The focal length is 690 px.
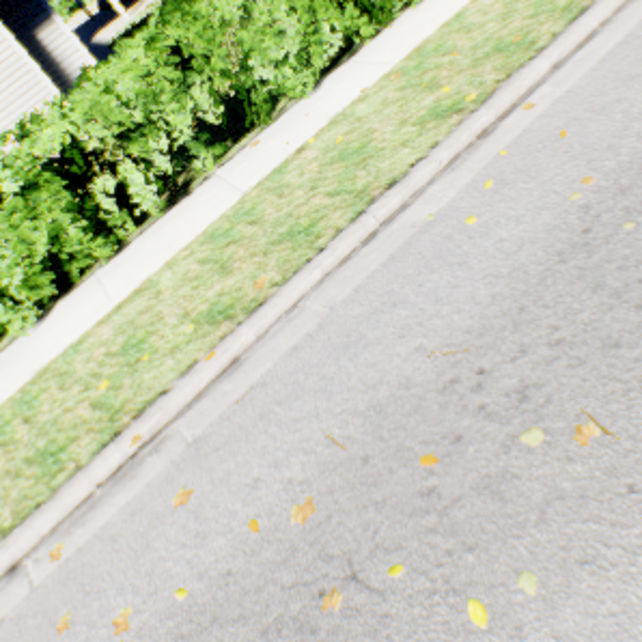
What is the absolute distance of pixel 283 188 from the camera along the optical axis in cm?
673

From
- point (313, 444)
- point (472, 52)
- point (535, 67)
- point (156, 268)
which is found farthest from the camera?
point (156, 268)

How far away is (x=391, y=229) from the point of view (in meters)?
5.46

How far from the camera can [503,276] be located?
174 inches

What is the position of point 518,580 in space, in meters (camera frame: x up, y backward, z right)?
(-1.04, -3.20, 0.82)

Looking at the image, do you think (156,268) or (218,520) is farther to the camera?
(156,268)

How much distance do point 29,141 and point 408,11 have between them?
4.89 meters

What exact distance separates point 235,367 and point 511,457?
7.83ft

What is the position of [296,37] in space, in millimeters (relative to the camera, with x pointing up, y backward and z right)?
(3359, -7687, -289)

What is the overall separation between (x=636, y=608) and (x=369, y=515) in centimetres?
132

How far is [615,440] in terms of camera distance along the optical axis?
3.35 meters

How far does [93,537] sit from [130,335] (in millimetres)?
1947

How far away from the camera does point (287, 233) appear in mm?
6060

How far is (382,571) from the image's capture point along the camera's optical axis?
3.58 meters

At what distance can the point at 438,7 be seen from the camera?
309 inches

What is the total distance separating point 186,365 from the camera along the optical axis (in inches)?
217

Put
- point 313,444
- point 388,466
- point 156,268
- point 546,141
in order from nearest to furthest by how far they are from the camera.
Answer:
point 388,466 < point 313,444 < point 546,141 < point 156,268

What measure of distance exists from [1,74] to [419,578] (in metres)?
15.0

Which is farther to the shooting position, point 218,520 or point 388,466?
point 218,520

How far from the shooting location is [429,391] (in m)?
4.14

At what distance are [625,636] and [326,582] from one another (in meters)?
1.39

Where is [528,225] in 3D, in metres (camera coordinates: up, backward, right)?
(0.66, -4.60, 1.38)
